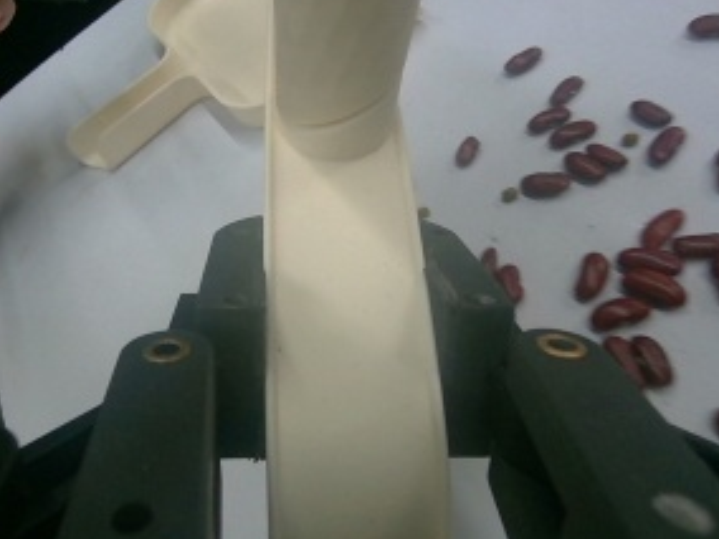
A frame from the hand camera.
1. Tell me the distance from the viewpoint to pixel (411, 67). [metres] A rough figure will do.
0.26 m.
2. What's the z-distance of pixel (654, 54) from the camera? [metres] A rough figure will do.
0.22 m.
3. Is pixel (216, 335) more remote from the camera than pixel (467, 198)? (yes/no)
No.
